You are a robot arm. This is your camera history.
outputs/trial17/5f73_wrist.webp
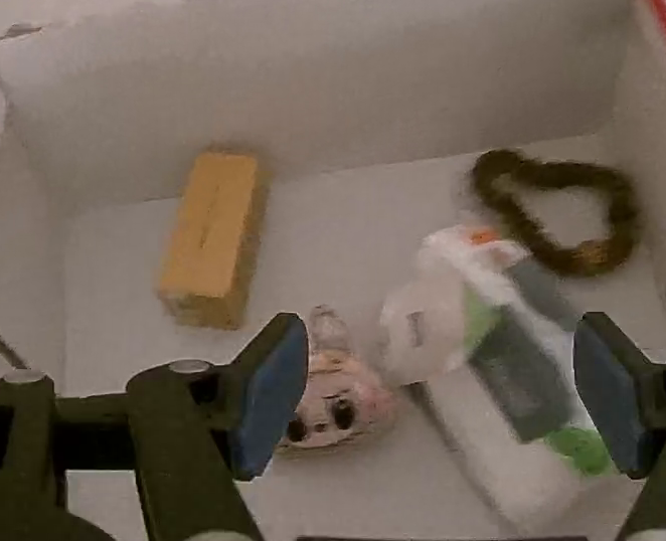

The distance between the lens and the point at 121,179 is 34 cm.
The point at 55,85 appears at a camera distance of 29 cm.
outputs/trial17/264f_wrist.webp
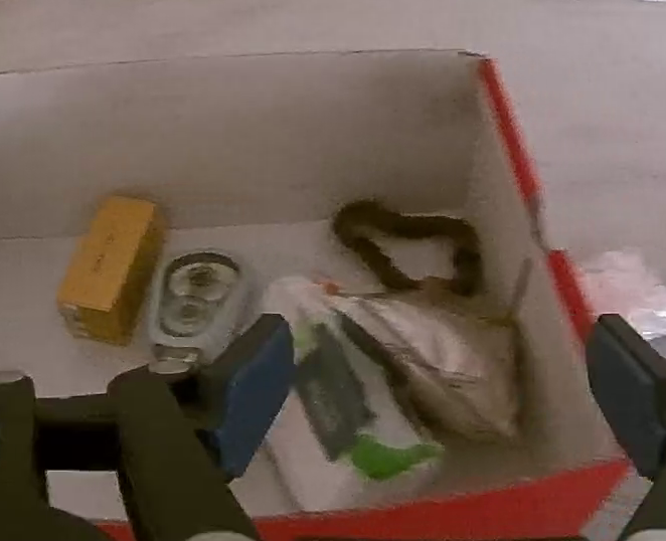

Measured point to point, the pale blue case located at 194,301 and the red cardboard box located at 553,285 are 17 cm apart.
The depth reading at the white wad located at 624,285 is 36 cm.
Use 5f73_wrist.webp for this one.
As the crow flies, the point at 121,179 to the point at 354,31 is 13 cm.
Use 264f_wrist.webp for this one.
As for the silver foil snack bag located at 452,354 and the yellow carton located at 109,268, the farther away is the yellow carton.
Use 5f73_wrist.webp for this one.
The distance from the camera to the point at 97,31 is 27 cm.
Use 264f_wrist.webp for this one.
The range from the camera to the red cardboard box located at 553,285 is 27 cm.
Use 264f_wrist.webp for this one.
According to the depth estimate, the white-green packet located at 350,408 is 30 cm from the camera.
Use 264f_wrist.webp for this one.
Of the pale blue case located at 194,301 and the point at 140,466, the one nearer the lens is the point at 140,466.
